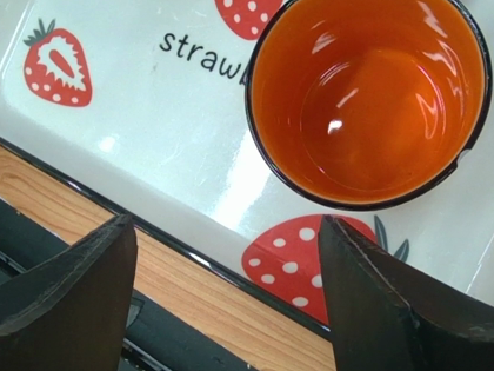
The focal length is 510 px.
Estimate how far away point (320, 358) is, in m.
0.27
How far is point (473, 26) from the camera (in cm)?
17.4
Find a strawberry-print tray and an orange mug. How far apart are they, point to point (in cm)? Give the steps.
Strawberry-print tray: at (104, 91), depth ≈ 31.8 cm
Orange mug: at (367, 80), depth ≈ 26.1 cm
Offset in the image plane ≈ 15.0 cm
Depth offset = 31.8 - 26.1 = 5.7 cm
Distance = √(offset in the image plane² + depth offset²) = √(15.0² + 5.7²) = 16.0 cm
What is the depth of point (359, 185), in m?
0.26
